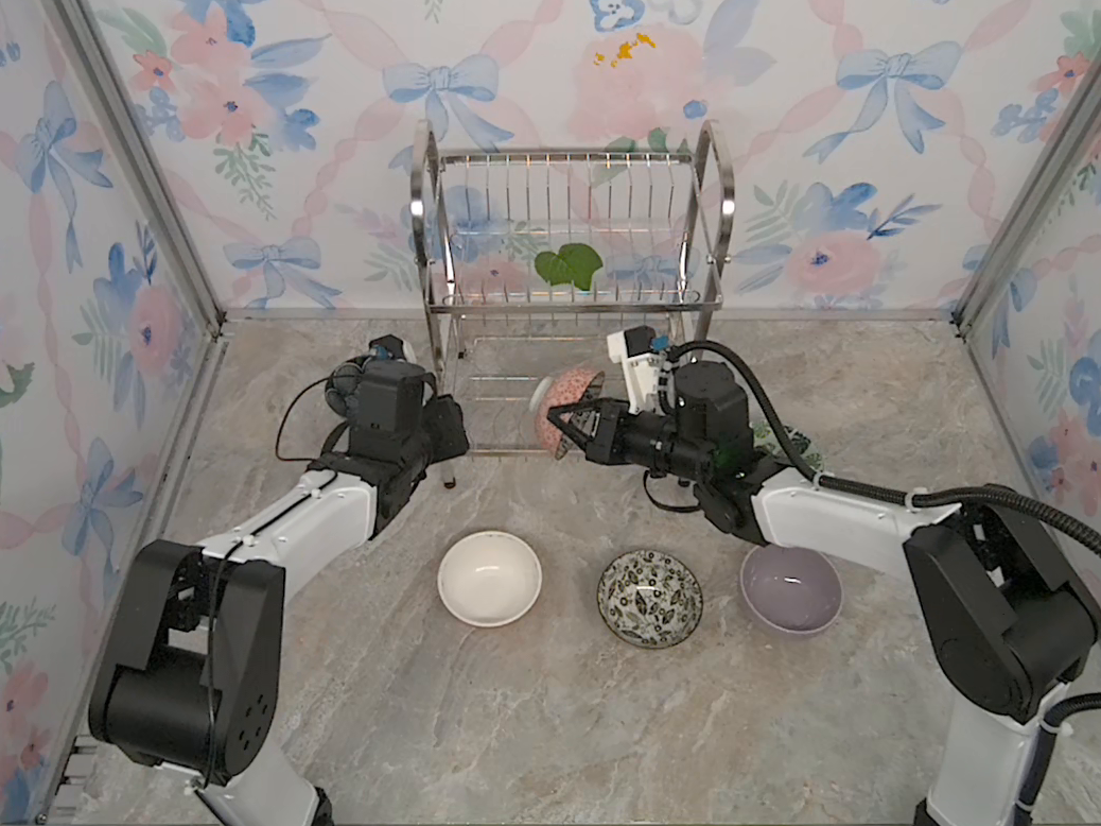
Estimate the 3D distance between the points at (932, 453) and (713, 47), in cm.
60.5
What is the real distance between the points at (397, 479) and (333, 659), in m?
0.30
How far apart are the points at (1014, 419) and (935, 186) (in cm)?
36.7
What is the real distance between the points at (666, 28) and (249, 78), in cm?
50.9
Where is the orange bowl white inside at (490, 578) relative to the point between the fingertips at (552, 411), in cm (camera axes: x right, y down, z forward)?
-7.2, 19.7, 4.5
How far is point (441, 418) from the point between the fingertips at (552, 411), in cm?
12.4
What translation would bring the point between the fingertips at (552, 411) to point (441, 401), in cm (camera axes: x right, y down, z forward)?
-11.8, -1.1, -3.9
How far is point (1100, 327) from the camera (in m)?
0.99
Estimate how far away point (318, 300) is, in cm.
125.6
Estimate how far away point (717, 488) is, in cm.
74.1
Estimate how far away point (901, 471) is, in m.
1.06
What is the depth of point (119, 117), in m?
0.97
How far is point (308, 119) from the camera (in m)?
1.02
